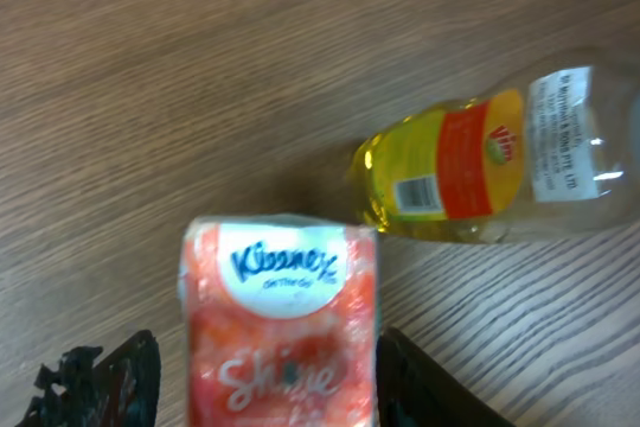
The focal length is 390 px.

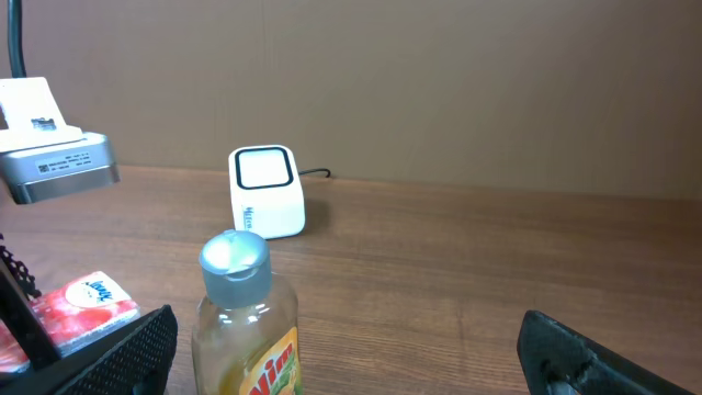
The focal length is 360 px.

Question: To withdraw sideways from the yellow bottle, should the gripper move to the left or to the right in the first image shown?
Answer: left

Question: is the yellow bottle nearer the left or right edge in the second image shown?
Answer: left

